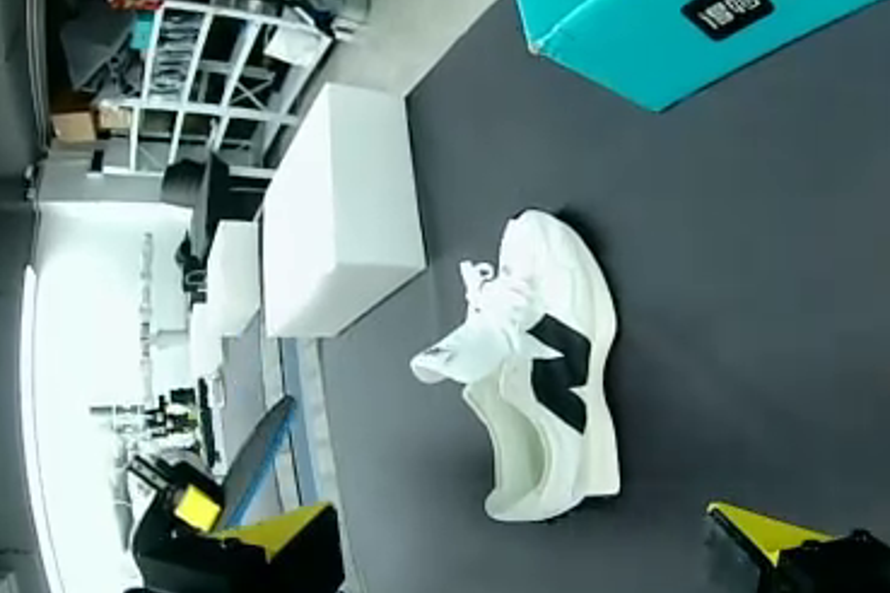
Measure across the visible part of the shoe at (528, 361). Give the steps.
Physical size ≈ 24.9 cm
Edges: (476, 263), (600, 495)
Apparent size = √((600 − 476)² + (495 − 263)²) = 263 px
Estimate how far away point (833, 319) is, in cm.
31.5
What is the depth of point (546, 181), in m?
0.528
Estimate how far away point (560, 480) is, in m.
0.420
